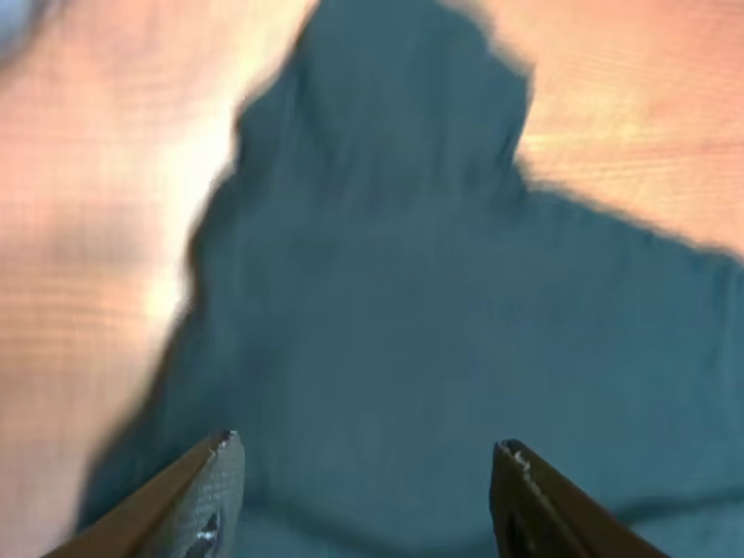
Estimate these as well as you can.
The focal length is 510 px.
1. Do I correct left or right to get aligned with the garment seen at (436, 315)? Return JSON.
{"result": "right"}
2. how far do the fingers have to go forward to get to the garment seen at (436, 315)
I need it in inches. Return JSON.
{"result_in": 6.8}
